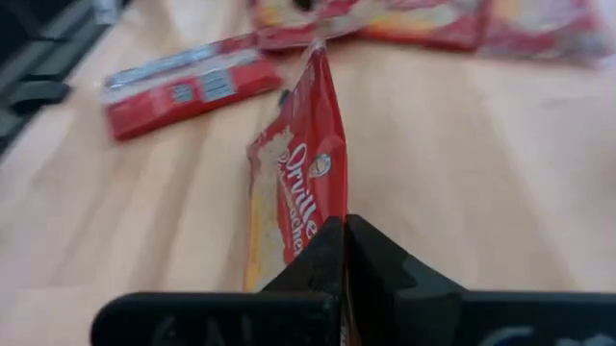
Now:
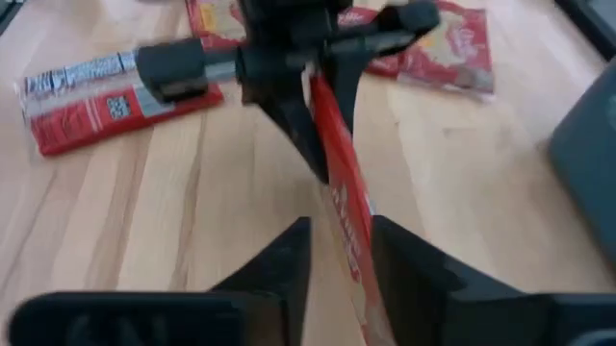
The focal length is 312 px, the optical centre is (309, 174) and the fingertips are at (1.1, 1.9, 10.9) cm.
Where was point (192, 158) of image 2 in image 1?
[250, 140]
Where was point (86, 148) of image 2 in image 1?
[152, 133]
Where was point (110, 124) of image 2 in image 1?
[173, 109]
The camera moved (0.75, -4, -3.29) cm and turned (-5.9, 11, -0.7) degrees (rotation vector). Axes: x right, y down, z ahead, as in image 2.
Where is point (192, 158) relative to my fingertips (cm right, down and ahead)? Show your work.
In image 1: (250, 140)
Lens distortion: small
Without the rotation = (250, 140) rotated by (5.9, -11, 0.7) degrees = (184, 103)
Shift in y = 103 - 158 = -55 px
Pixels from centre = 103 - 174 = -71 px
Depth = (focal length * move down - pixels from centre * move ahead) / shift = (312 * (-4) - (-71) * (-3.29)) / (-55) = (-1248 - 233.59) / (-55) = -1481.59 / (-55) = 26.9 cm
Right of the camera = (x - centre x) * depth / focal length = (192 - 309) * 26.9 / 312 = -10.1 cm
Down from the camera = (y - centre y) * depth / focal length = (158 - 174) * 26.9 / 312 = -1.4 cm
From the fingertips = (right, down, depth) - fingertips = (-10.1, -1.4, 26.9) - (1.1, 1.9, 10.9) = (-11.2, -3.3, 16.0) cm
Between the fingers? no
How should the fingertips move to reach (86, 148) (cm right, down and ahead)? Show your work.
In image 1: (152, 133)
Lens distortion: small
Without the rotation = (152, 133) rotated by (5.9, -11, 0.7) degrees = (64, 89)
Shift in y = 89 - 148 = -59 px
Pixels from centre = 89 - 174 = -85 px
Depth = (focal length * move down - pixels from centre * move ahead) / shift = (312 * (-4) - (-85) * (-3.29)) / (-59) = (-1248 - 279.65) / (-59) = -1527.65 / (-59) = 25.9 cm
Right of the camera ~ -18.8 cm
Down from the camera ~ -2.2 cm
From the fingertips = (right, down, depth) - fingertips = (-18.8, -2.2, 25.9) - (1.1, 1.9, 10.9) = (-19.9, -4.1, 15.0) cm
Between the fingers? no
